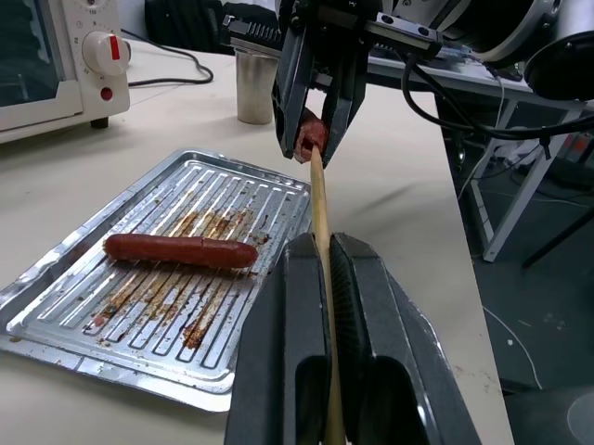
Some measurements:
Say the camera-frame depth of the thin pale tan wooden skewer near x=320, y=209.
about 11 centimeters
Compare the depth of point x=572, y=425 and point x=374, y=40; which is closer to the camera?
point x=374, y=40
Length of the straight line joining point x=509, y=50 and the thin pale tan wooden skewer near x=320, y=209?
about 24 centimeters
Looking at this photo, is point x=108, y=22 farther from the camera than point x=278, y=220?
yes
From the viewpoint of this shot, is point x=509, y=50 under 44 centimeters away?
yes
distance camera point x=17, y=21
about 28 centimeters
